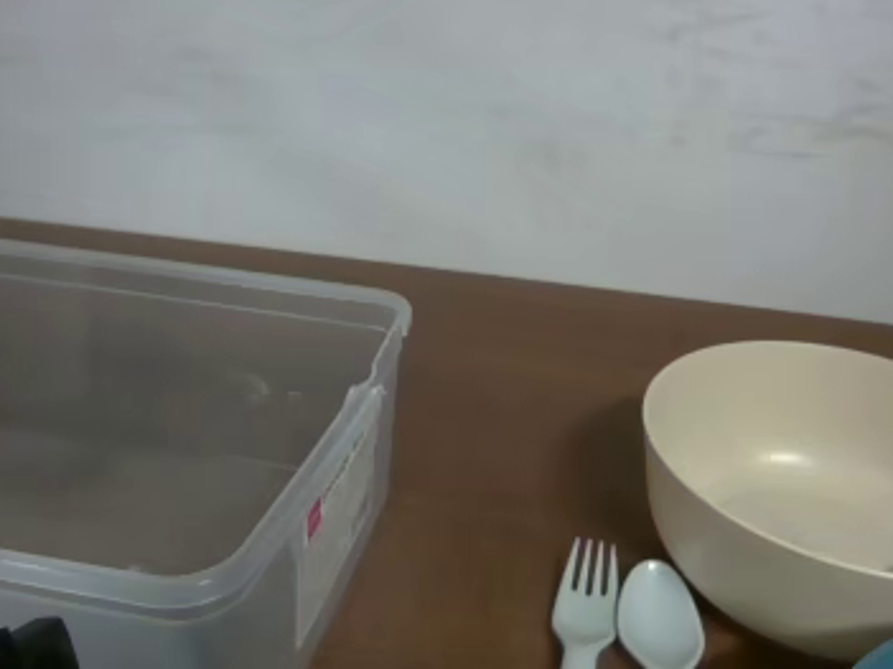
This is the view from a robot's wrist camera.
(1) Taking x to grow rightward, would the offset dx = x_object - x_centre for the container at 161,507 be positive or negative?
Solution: Negative
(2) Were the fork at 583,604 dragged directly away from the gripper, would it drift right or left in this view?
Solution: Right
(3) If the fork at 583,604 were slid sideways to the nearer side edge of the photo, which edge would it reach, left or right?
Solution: Right
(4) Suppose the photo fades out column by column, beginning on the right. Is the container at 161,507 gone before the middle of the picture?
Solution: No
